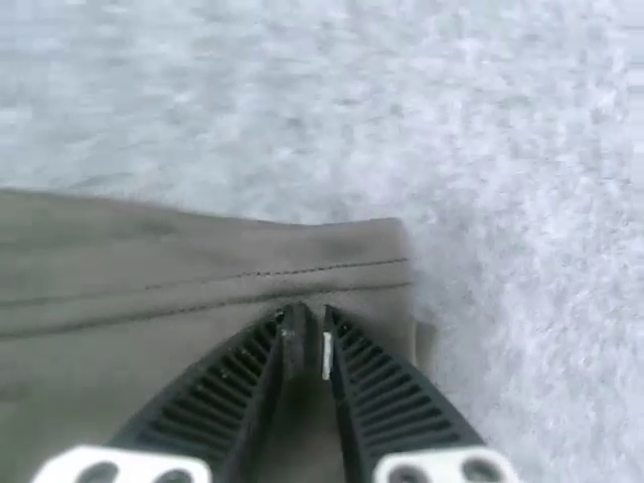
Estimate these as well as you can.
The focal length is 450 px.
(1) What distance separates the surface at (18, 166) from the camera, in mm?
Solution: 116 millimetres
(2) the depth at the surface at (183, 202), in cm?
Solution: 12.8 centimetres
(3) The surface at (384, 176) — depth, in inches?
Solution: 5.8 inches
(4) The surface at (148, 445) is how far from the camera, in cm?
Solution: 7.8 centimetres
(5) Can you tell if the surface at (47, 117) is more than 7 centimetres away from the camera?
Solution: Yes
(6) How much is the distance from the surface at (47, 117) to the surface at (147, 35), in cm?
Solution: 3.3 centimetres
